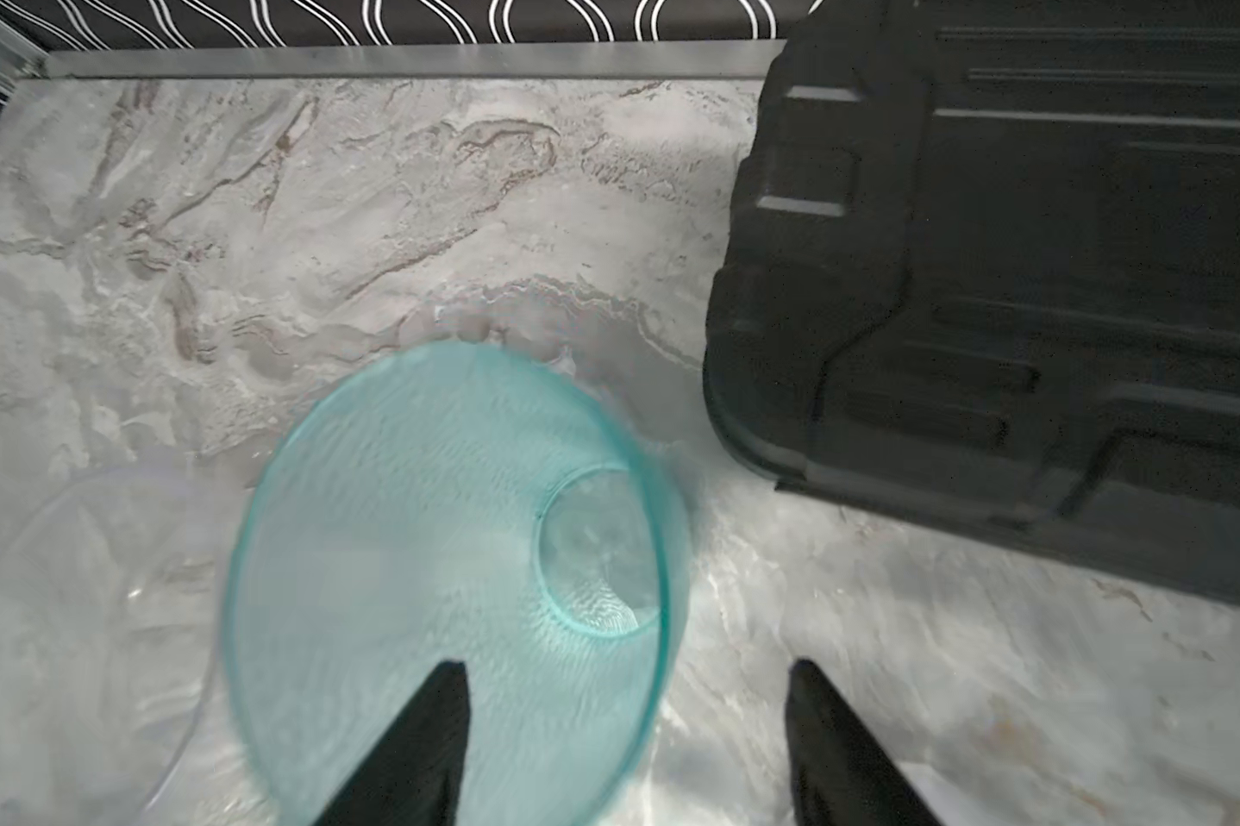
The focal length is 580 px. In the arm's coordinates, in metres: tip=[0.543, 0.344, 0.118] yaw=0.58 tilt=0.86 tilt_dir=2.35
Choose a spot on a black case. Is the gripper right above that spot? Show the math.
Black case: pixel (1095, 304)
Going straight down, the gripper lands at: (703, 657)
Error right in the image ≈ 0.098 m
Error up in the image ≈ 0.073 m
Image right, in the arm's axes = (cos(yaw), sin(yaw)) = (cos(0.58), sin(0.58)) = (0.836, 0.548)
Image up, in the arm's axes = (-sin(yaw), cos(yaw)) = (-0.548, 0.836)
Move = error right · image right + error up · image up = 0.098 · (0.836, 0.548) + 0.073 · (-0.548, 0.836) = (0.042, 0.115) m
New position = tip + move = (0.543, 0.344) + (0.042, 0.115) = (0.585, 0.459) m
Length of the move = √(0.042² + 0.115²) = 0.122 m
Lined up (within 0.02 m)? 0.122 ≥ 0.02, so no
